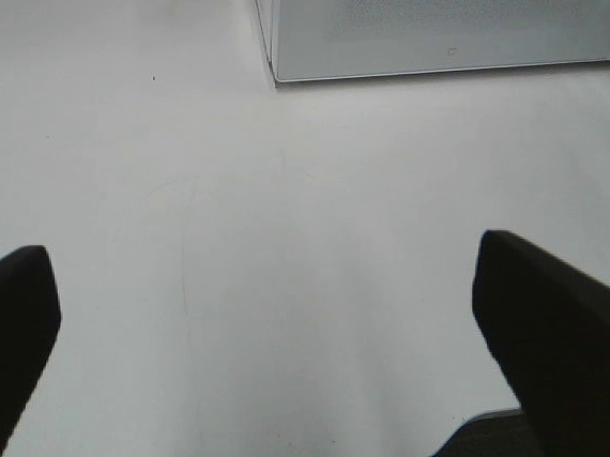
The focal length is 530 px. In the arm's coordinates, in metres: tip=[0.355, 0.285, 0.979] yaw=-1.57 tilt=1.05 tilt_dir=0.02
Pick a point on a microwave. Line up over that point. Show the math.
Microwave: pixel (349, 10)
Going straight down, the gripper lands: below the picture
Gap right in the picture ≈ 0.071 m
Gap up in the picture ≈ 0.358 m
Picture right, in the arm's axes = (cos(yaw), sin(yaw)) = (cos(-1.57), sin(-1.57)) = (0.001, -1.000)
Picture up, in the arm's axes = (-sin(yaw), cos(yaw)) = (1.000, 0.001)
Move = gap right · picture right + gap up · picture up = 0.071 · (0.001, -1.000) + 0.358 · (1.000, 0.001) = (0.358, -0.071) m
Goal = tip + move = (0.355, 0.285) + (0.358, -0.071) = (0.713, 0.214) m
Distance to move = √(0.358² + (-0.071)²) = 0.365 m
Lined up already (within 0.02 m)? 0.365 ≥ 0.02, so no
